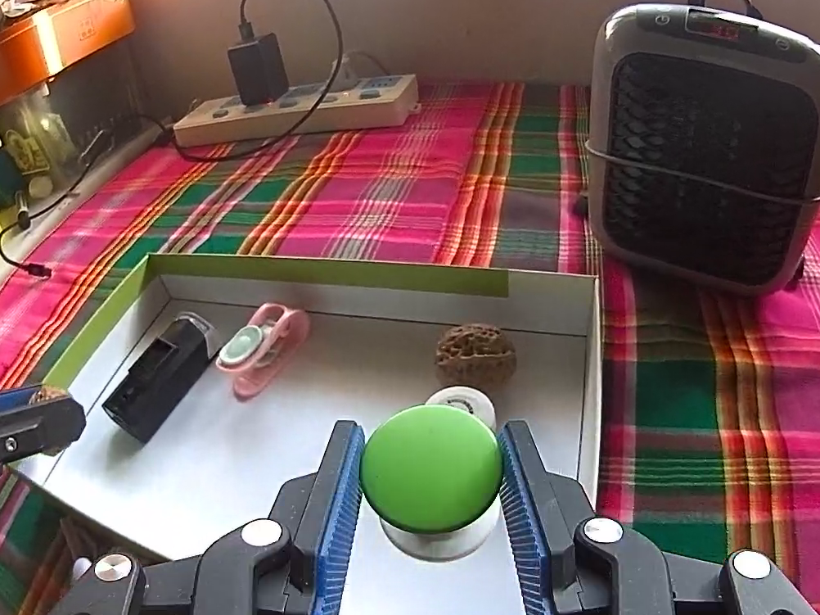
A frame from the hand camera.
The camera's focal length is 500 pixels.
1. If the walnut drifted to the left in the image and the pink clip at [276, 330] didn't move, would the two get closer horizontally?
Yes.
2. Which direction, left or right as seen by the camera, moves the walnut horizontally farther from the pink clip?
Right.
